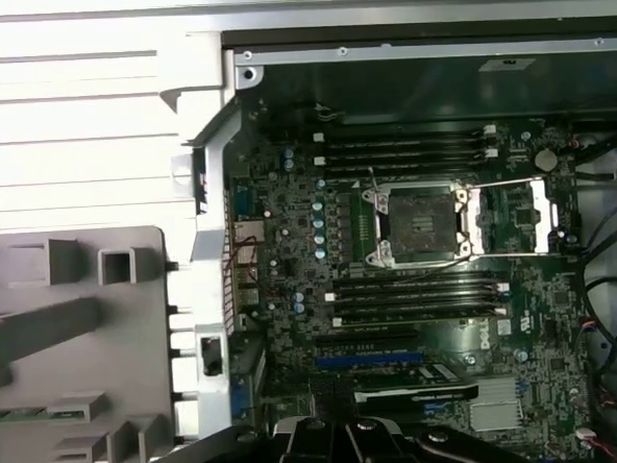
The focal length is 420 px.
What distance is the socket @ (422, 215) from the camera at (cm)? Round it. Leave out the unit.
36
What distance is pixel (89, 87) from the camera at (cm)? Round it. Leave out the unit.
38
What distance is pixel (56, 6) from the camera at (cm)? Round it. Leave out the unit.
38
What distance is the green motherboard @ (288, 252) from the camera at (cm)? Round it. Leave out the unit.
36
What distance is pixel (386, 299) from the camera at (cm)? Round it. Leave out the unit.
36
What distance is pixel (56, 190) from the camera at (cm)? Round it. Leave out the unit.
38
